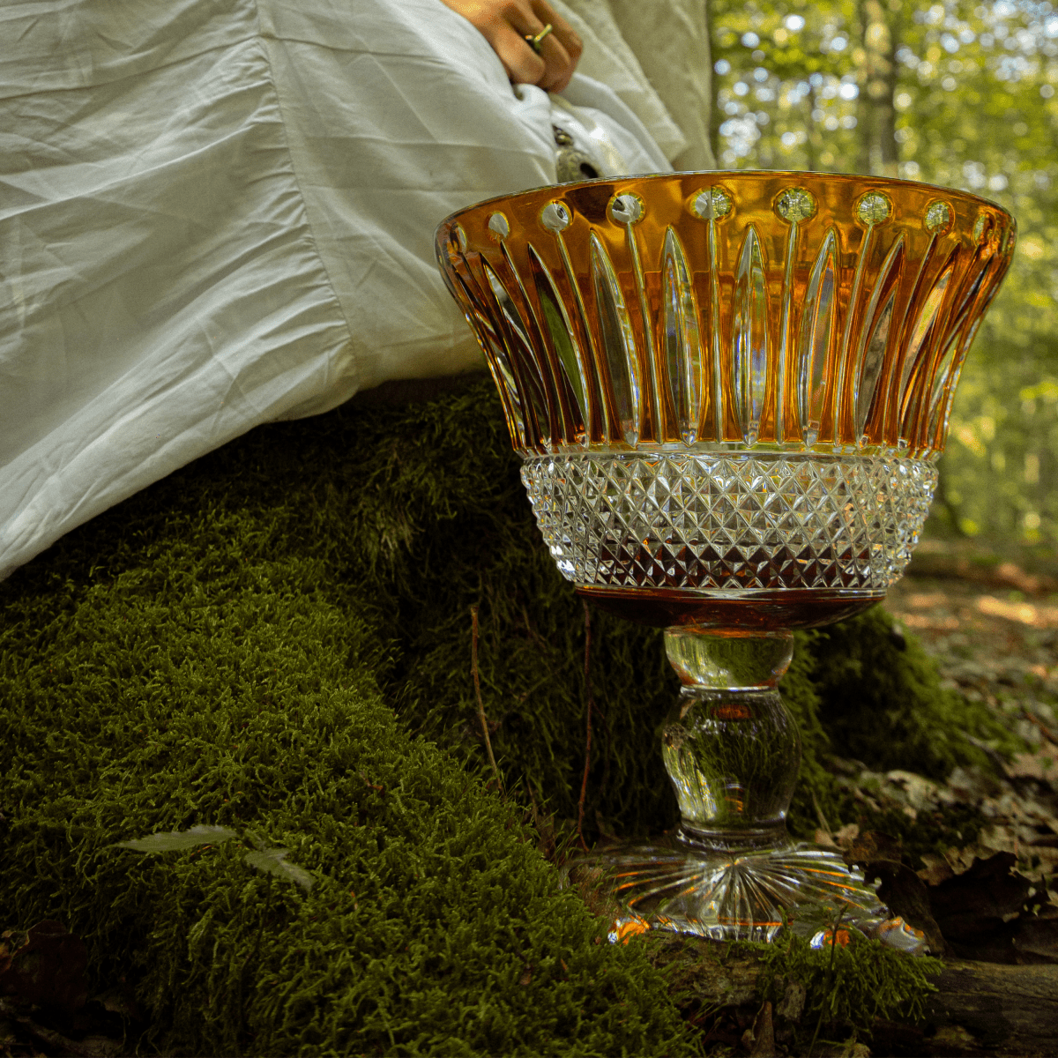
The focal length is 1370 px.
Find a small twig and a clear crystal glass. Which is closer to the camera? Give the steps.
Small twig: pixel (587, 733), depth ≈ 43.1 cm
Clear crystal glass: pixel (728, 464), depth ≈ 34.2 cm
Comparison: 34.2 < 43.1
Answer: clear crystal glass
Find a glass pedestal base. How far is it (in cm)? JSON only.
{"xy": [744, 890], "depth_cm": 36.0}
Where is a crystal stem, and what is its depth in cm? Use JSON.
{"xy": [731, 739], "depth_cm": 36.0}
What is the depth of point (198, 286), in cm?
41.0
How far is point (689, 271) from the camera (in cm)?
33.5
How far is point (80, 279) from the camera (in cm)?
39.7
